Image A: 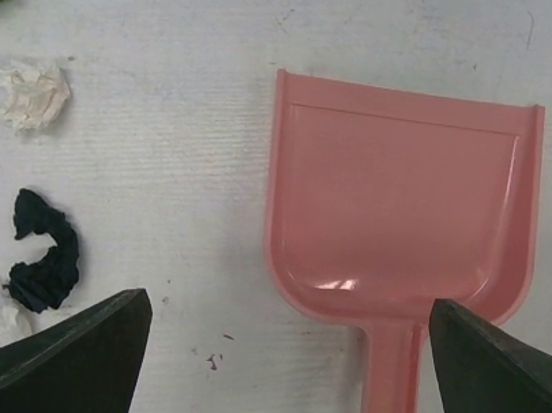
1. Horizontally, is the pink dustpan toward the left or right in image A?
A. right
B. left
A
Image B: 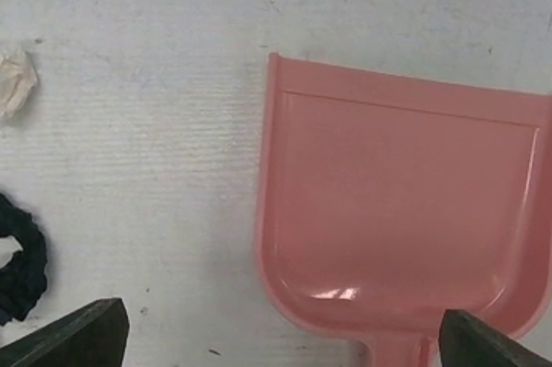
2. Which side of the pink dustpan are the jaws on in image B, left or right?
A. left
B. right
A
